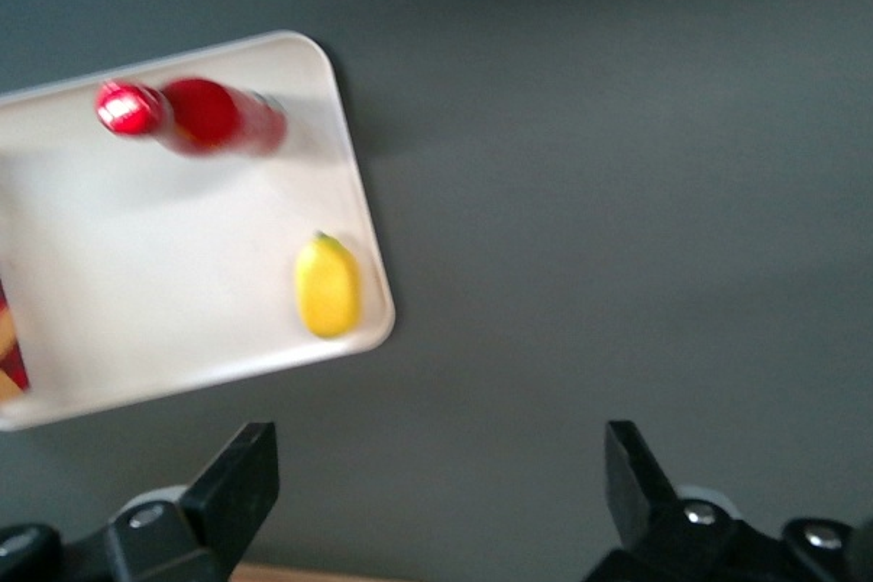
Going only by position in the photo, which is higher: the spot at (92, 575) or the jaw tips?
the jaw tips
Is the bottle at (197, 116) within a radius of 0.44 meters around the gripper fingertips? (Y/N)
Y
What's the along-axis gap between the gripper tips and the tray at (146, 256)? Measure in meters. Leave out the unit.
0.308
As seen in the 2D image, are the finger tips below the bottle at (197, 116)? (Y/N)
Y
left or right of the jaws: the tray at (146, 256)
left
